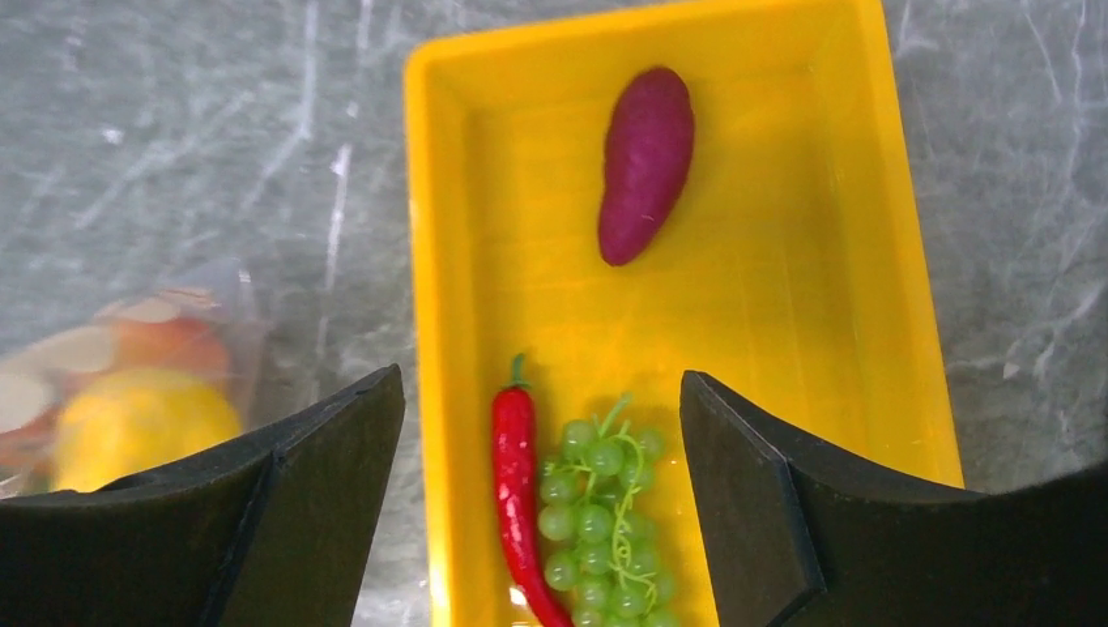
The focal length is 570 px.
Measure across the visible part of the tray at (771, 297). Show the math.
Real size ≈ 24.3 cm
Edges: (417, 328), (930, 300)
Size in the image = √((930 - 417)² + (328 - 300)²) = 514 px
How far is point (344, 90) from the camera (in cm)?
37.9
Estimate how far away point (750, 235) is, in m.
0.330
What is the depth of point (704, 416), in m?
0.122
